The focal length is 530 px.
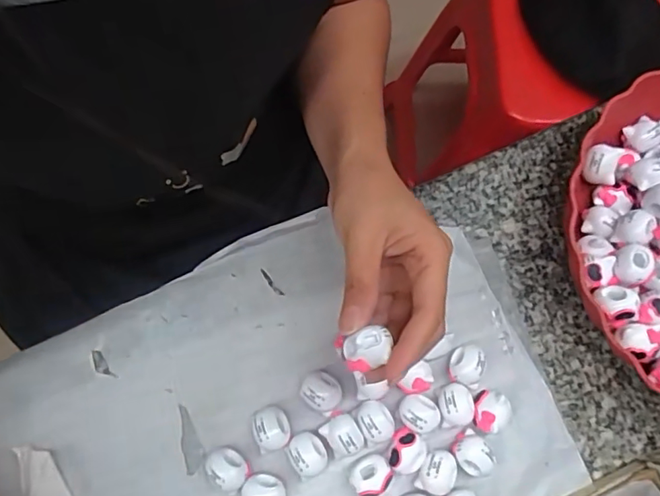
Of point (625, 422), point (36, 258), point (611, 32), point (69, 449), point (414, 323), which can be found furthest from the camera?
point (611, 32)

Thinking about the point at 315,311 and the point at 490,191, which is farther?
the point at 490,191

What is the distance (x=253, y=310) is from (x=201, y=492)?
114mm

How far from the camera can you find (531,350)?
14.15 inches

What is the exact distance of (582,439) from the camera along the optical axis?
1.149 feet

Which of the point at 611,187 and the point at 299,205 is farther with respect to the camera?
the point at 299,205

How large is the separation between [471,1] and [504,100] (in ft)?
0.659

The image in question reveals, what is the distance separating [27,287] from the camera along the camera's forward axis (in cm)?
46.0

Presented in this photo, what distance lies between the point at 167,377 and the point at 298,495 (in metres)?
0.108

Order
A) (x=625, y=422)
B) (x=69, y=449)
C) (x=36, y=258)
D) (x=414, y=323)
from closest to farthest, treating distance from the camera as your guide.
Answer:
1. (x=414, y=323)
2. (x=69, y=449)
3. (x=625, y=422)
4. (x=36, y=258)

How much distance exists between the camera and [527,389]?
349 mm

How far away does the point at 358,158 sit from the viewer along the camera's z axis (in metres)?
0.307

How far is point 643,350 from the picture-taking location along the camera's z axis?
32.9cm

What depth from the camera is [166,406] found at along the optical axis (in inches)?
12.92

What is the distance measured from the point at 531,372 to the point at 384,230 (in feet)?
0.499

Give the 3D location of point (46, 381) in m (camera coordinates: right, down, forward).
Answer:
(-0.178, 0.083, 0.329)

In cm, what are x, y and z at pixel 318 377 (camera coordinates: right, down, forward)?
(-0.7, 8.0, 33.0)

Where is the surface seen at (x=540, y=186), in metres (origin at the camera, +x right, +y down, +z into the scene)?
(0.154, -0.045, 0.395)

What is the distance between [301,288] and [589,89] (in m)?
0.553

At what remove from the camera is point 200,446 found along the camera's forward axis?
12.76 inches

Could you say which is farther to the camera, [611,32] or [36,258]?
[611,32]

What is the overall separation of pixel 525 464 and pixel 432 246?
16.3 centimetres

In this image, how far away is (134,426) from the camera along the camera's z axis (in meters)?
0.322
